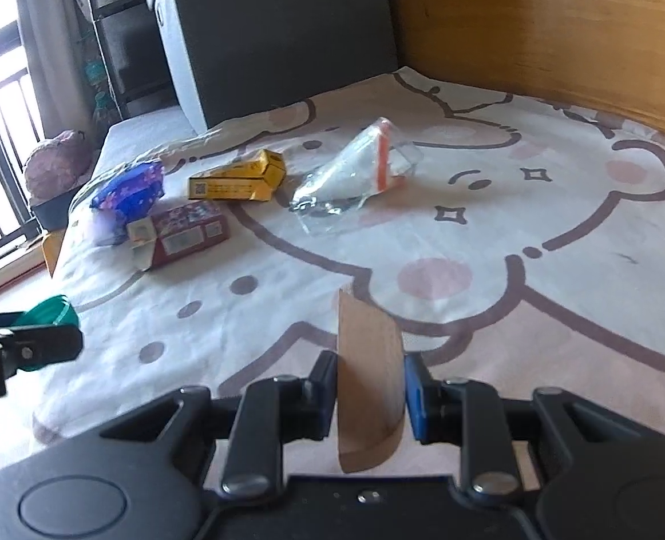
<question>So is the spot at pixel (369, 206) further from the camera than 0.82 metres, would you say? Write 1 for yes and 0 for no.</question>
<answer>0</answer>
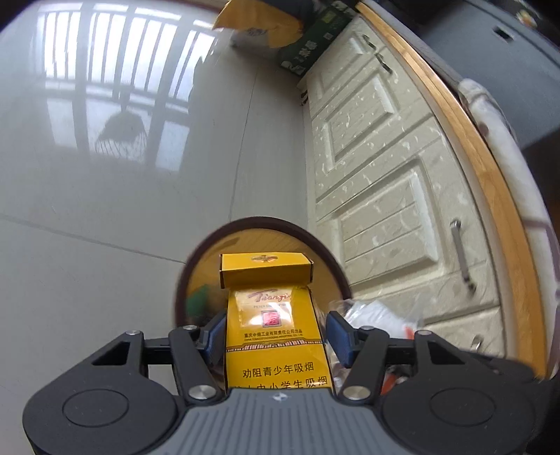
<question>So is the spot at pixel (99, 242) further from the camera than 0.97 metres, would you say? Write 1 for yes and 0 for no.</question>
<answer>0</answer>
